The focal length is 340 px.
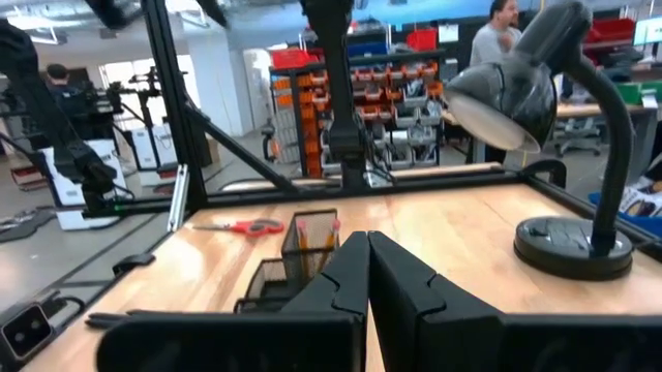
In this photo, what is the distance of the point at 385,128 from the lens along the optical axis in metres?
2.201

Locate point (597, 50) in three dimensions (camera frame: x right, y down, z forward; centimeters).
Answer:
(260.6, -134.4, 326.5)

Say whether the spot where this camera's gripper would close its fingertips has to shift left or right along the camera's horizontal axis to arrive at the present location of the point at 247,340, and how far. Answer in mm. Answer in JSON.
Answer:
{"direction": "left", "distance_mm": 19}

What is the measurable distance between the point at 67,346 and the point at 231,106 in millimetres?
4726

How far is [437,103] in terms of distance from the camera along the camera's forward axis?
214.3cm

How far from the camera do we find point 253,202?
75.4 centimetres

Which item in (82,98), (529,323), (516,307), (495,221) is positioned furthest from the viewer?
(82,98)

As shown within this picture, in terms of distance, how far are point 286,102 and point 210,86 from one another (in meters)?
2.592

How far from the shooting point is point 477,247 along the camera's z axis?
48.9cm

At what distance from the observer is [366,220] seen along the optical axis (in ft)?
2.032

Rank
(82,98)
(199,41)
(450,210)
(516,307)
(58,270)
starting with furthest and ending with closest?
(199,41)
(82,98)
(58,270)
(450,210)
(516,307)

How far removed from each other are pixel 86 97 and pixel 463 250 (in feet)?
10.852

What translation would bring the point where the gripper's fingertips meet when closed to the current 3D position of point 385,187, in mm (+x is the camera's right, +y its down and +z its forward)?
(105, -16, 626)

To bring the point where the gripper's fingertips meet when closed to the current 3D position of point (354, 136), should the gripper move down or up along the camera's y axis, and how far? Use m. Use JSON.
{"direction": "up", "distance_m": 0.120}

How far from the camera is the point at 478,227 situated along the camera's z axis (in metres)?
0.548

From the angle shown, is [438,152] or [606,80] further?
[438,152]

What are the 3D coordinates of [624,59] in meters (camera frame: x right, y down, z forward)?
(2.857, -1.246, 3.253)

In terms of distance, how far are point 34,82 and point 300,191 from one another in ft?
1.843

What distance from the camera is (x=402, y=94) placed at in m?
2.172

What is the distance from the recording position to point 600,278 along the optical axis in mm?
387

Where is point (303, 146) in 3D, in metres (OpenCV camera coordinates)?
(-0.216, -0.303, 2.521)

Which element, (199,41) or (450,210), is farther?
(199,41)

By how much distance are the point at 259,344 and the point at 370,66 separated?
7.652 ft

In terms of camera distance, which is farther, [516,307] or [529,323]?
[516,307]

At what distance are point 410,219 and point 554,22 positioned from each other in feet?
1.177

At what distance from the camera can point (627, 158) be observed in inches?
15.05

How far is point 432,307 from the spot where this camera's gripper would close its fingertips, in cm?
5.1
